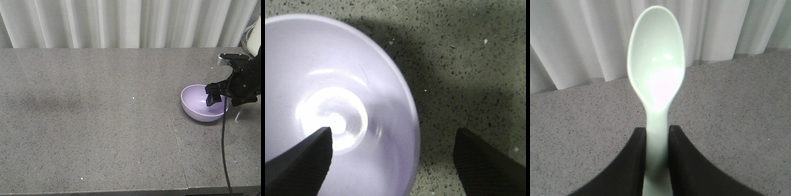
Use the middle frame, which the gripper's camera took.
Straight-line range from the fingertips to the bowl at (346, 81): 6.5 cm.
